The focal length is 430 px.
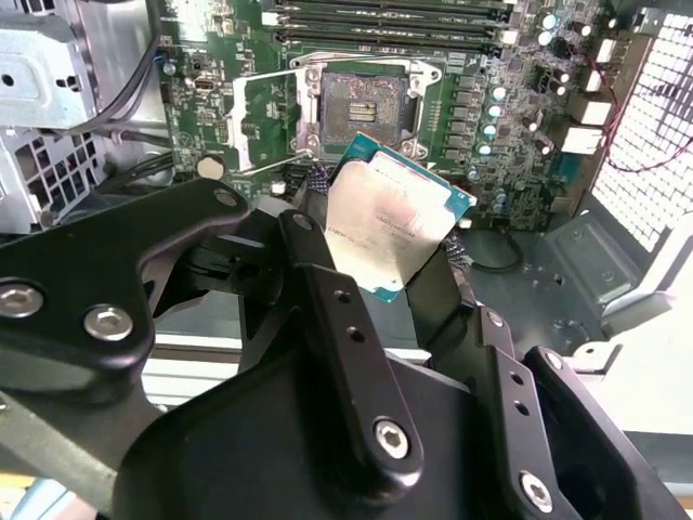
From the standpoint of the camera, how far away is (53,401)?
0.190 ft

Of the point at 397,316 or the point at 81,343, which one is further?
the point at 397,316

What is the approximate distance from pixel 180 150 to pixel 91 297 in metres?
0.292

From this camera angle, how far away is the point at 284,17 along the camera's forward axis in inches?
10.44

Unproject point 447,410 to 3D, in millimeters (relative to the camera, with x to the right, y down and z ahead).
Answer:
(20, 29, 83)

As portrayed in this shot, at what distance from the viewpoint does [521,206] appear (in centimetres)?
34.7

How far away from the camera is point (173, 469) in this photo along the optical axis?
0.052 m

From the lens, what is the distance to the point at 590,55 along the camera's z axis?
27.4 centimetres

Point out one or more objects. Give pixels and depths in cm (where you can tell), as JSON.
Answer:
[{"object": "cpu cover", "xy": [270, 119], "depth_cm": 31.2}, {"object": "thin wire lever", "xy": [270, 166]}]

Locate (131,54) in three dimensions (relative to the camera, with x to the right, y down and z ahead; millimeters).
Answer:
(-151, -144, 301)

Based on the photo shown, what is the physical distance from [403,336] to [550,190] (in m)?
0.173

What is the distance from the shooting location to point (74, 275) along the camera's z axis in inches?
2.57

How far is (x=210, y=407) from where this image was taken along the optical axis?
61 mm

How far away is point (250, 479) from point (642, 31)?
0.315 metres

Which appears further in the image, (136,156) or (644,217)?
(136,156)

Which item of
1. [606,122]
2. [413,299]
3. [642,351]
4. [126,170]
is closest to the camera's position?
[413,299]

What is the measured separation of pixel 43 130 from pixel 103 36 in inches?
3.14

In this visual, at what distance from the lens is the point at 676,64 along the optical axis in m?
0.226
